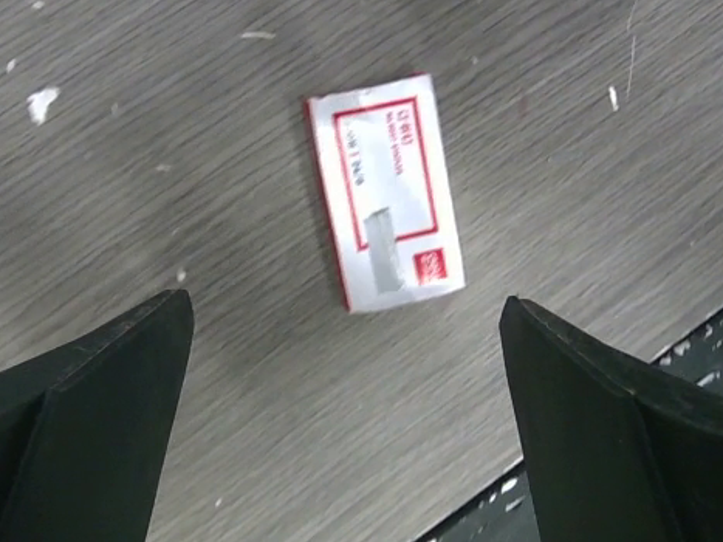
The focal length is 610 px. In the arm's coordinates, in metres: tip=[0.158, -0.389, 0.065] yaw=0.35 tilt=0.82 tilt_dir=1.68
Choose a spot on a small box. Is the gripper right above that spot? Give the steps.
Small box: pixel (378, 141)
Going straight down, the gripper lands at: (309, 275)
Error right in the image ≈ 0.019 m
Error up in the image ≈ 0.042 m
Image right, in the arm's axes = (cos(yaw), sin(yaw)) = (cos(0.35), sin(0.35)) = (0.939, 0.343)
Image up, in the arm's axes = (-sin(yaw), cos(yaw)) = (-0.343, 0.939)
Move = error right * image right + error up * image up = 0.019 * (0.939, 0.343) + 0.042 * (-0.343, 0.939) = (0.003, 0.046) m
Target = tip + move = (0.158, -0.389) + (0.003, 0.046) = (0.161, -0.343) m
Length of the move = sqrt(0.003^2 + 0.046^2) = 0.046 m
Lined up (within 0.02 m)? 0.046 >= 0.02, so no
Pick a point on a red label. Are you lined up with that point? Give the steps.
Red label: pixel (431, 262)
Going straight down, the gripper lands at: (309, 275)
Error right in the image ≈ 0.037 m
Error up in the image ≈ 0.005 m
Image right, in the arm's axes = (cos(yaw), sin(yaw)) = (cos(0.35), sin(0.35)) = (0.939, 0.343)
Image up, in the arm's axes = (-sin(yaw), cos(yaw)) = (-0.343, 0.939)
Move = error right * image right + error up * image up = 0.037 * (0.939, 0.343) + 0.005 * (-0.343, 0.939) = (0.033, 0.017) m
Target = tip + move = (0.158, -0.389) + (0.033, 0.017) = (0.191, -0.372) m
Length of the move = sqrt(0.033^2 + 0.017^2) = 0.037 m
Lined up (within 0.02 m)? 0.037 >= 0.02, so no
